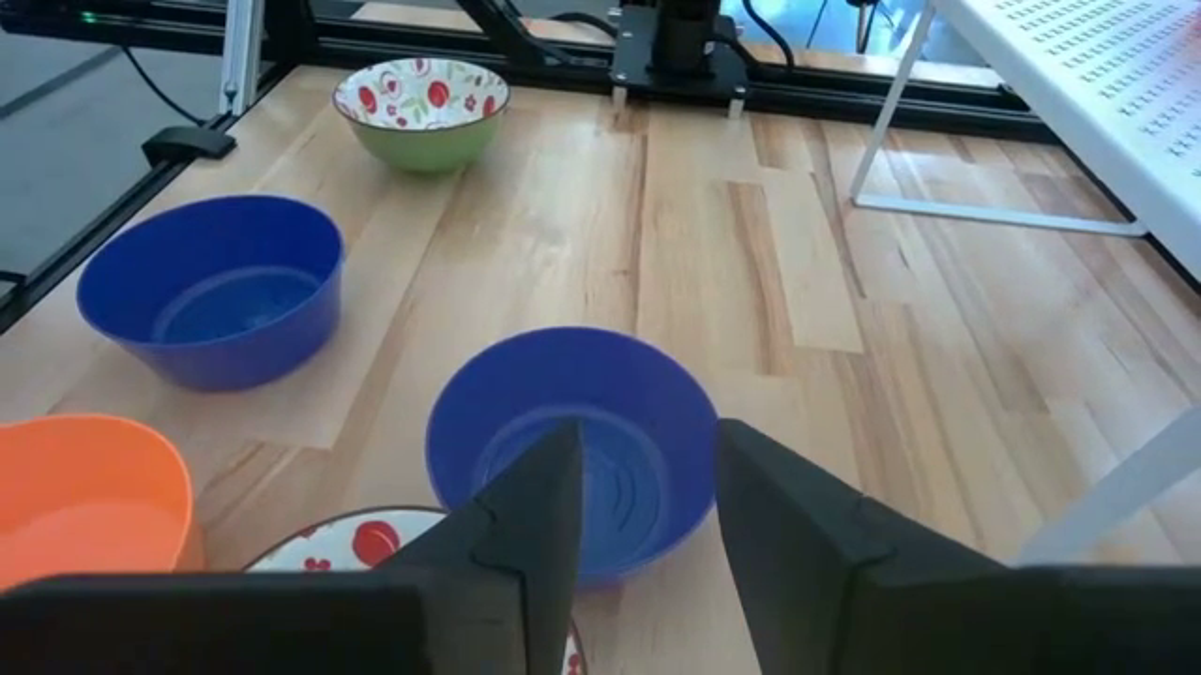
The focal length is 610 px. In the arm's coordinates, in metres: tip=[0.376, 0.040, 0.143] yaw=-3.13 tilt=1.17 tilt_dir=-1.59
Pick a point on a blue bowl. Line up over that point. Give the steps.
Blue bowl: pixel (635, 450)
Spot straight below the gripper: below the picture
Gap right in the picture ≈ 0.016 m
Gap up in the picture ≈ 0.111 m
Picture right, in the arm's axes = (cos(yaw), sin(yaw)) = (cos(-3.13), sin(-3.13)) = (-1.000, -0.012)
Picture up, in the arm's axes = (-sin(yaw), cos(yaw)) = (0.012, -1.000)
Move = gap right * picture right + gap up * picture up = 0.016 * (-1.000, -0.012) + 0.111 * (0.012, -1.000) = (-0.015, -0.111) m
New position = tip + move = (0.376, 0.040) + (-0.015, -0.111) = (0.361, -0.071) m
Length of the move = sqrt((-0.015)^2 + (-0.111)^2) = 0.112 m
Already lined up (within 0.02 m)? 0.112 >= 0.02, so no
